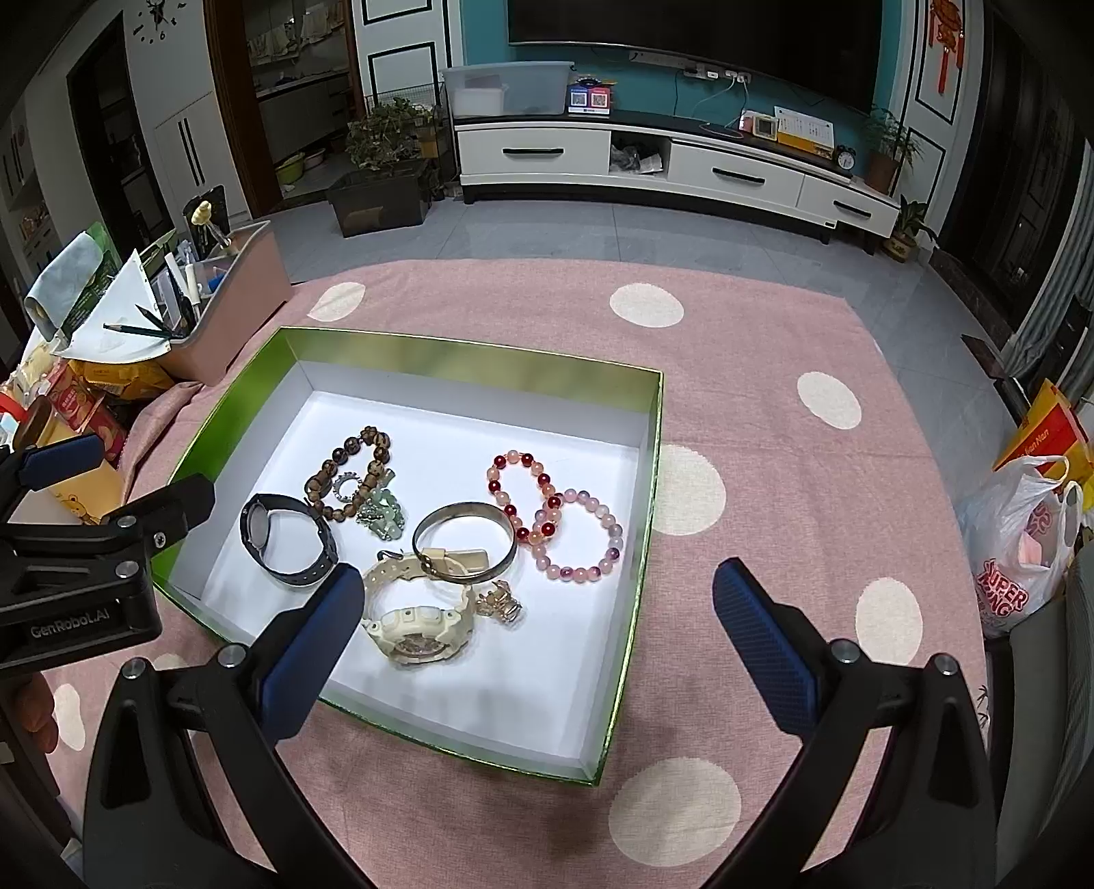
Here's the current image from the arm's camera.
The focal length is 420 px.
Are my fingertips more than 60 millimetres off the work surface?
Yes.
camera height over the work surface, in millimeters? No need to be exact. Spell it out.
Two hundred thirty-two millimetres.
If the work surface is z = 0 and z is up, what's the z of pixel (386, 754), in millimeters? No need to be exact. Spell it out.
Zero millimetres.
